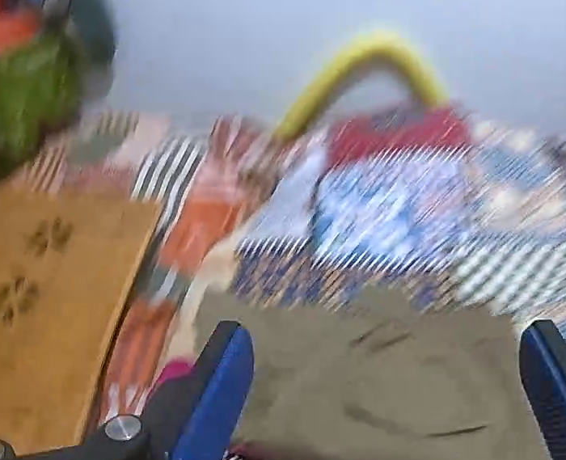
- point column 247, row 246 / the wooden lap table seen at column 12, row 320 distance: 33.8cm
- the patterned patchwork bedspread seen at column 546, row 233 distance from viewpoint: 61.7cm
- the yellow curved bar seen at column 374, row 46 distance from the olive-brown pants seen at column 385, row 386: 123.0cm
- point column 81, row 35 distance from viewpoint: 139.0cm
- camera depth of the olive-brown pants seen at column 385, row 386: 40.9cm
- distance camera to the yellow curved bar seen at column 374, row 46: 141.2cm
